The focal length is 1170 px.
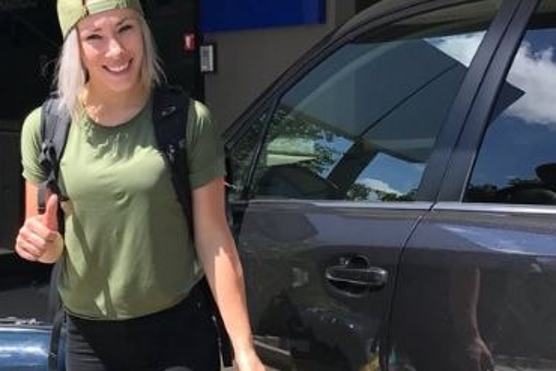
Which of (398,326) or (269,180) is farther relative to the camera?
(269,180)

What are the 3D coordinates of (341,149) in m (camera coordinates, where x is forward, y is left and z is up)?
(3.26, -0.18, 0.10)

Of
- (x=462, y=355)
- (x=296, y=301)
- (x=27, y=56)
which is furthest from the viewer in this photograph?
(x=27, y=56)

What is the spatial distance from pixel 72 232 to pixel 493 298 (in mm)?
986

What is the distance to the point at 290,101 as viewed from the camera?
11.2 ft

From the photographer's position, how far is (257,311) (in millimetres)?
3228

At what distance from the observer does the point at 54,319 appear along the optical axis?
121 inches

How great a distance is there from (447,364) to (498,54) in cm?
75

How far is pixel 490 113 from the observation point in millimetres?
2819

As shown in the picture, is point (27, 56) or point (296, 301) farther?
point (27, 56)

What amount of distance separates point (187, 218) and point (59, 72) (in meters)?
0.46

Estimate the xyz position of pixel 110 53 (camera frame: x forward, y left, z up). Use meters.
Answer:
(2.66, 0.38, 0.30)

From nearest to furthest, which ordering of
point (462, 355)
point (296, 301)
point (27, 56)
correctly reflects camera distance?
point (462, 355)
point (296, 301)
point (27, 56)

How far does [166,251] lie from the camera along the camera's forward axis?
8.99 ft

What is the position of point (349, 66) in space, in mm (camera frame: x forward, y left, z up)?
(3284, -197, 327)

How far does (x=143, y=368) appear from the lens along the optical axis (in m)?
2.82

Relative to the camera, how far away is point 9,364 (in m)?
3.22

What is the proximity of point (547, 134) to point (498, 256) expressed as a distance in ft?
1.04

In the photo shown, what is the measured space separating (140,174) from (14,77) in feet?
19.3

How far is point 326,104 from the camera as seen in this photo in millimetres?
3333

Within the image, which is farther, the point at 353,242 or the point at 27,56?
the point at 27,56

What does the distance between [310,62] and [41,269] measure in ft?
17.6

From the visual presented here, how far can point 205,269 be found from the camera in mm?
2791
